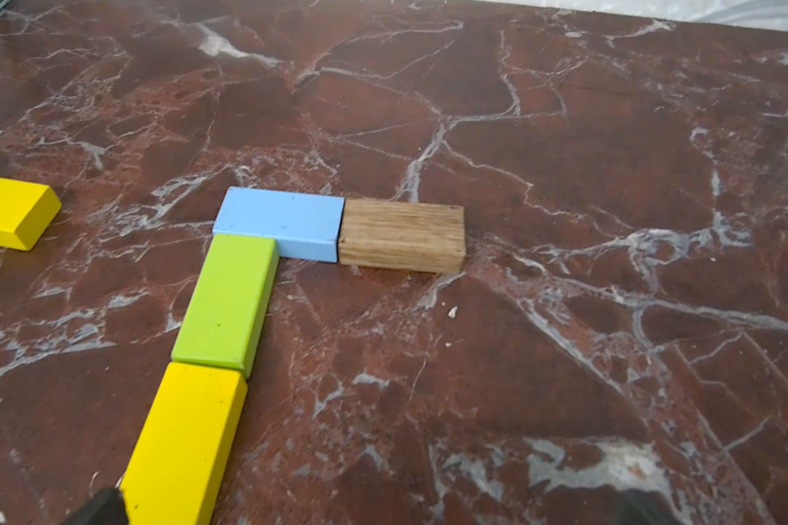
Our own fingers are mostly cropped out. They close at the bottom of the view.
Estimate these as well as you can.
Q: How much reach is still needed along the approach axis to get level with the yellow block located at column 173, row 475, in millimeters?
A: approx. 52 millimeters
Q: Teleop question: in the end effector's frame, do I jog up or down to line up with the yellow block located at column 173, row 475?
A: down
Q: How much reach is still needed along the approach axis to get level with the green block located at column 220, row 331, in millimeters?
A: approx. 99 millimeters
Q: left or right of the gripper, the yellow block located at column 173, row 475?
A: left
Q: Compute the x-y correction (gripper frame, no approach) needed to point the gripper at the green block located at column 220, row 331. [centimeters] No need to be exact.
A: 6 centimeters to the left / 4 centimeters down
